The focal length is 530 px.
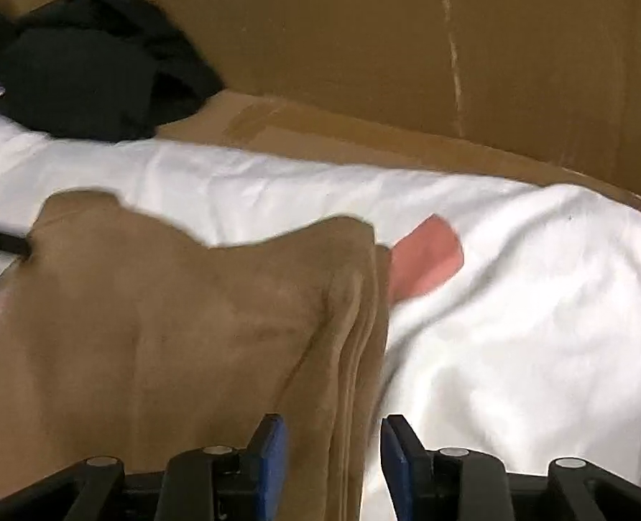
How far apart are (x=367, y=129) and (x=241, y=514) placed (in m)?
0.390

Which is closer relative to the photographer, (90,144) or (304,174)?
(304,174)

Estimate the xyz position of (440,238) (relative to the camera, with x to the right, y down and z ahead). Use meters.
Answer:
(0.070, -0.013, 0.309)

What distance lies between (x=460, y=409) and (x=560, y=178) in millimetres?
205

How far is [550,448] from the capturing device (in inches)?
8.43

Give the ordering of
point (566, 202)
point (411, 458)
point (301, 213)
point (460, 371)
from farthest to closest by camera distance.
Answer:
1. point (301, 213)
2. point (566, 202)
3. point (460, 371)
4. point (411, 458)

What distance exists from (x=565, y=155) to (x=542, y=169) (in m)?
0.021

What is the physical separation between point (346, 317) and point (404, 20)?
0.223m

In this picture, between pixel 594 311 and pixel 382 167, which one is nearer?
pixel 594 311

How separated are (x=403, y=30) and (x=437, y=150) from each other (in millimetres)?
97

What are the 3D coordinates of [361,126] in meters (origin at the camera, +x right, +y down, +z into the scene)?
(0.034, -0.114, 0.446)

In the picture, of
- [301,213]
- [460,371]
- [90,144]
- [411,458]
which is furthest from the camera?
[90,144]

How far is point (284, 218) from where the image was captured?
0.364m

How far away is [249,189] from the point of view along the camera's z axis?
1.273ft

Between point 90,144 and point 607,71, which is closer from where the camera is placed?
point 607,71

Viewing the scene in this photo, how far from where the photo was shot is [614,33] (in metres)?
0.255

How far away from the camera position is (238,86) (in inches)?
20.76

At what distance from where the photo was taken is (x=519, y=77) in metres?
0.328

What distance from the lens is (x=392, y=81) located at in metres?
0.403

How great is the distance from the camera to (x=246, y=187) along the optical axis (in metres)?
0.391

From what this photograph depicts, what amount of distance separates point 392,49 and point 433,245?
0.166 metres

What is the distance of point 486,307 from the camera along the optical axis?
0.268m

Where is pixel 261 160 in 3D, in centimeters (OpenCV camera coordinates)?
(-4.7, -7.9, 41.6)
